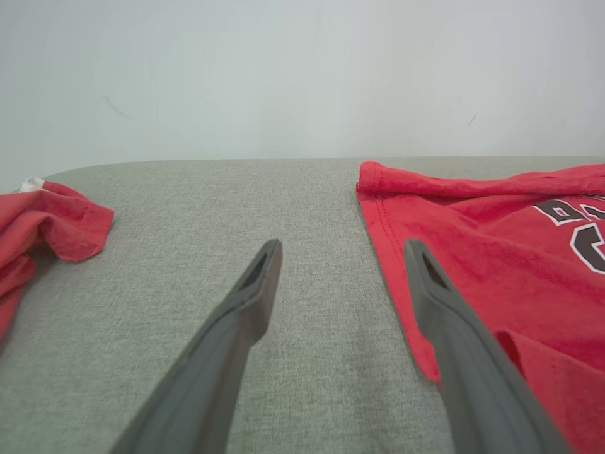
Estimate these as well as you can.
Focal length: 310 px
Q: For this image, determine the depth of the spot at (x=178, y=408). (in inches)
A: 2.3 in.
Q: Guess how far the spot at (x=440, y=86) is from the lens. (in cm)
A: 45.5 cm.
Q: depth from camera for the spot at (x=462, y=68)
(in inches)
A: 17.3 in.
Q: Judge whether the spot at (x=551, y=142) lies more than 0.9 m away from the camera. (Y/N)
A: N.
